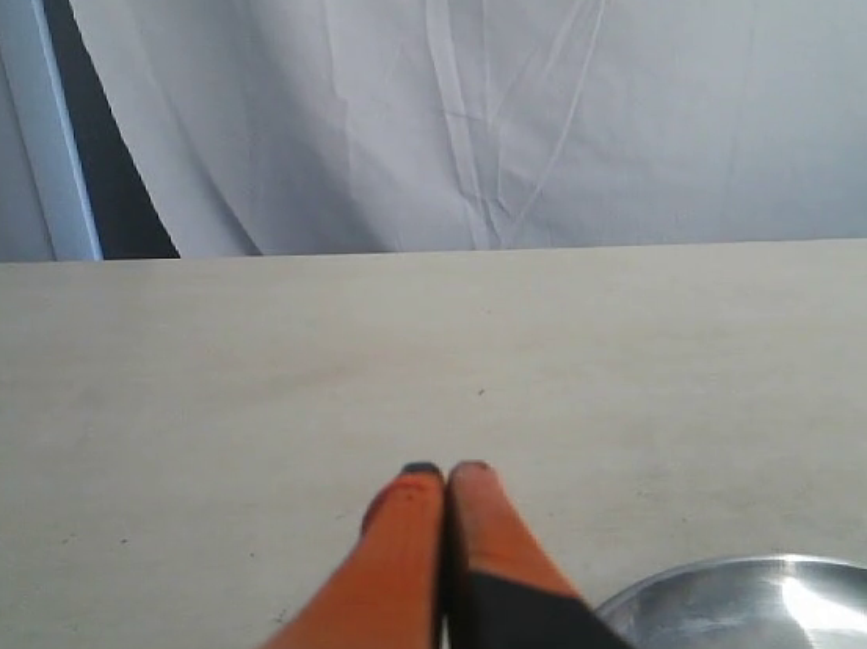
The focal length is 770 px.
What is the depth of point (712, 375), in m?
0.52
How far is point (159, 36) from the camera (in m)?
0.74
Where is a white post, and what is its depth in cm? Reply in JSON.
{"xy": [39, 119], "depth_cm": 99.5}
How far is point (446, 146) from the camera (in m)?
0.78
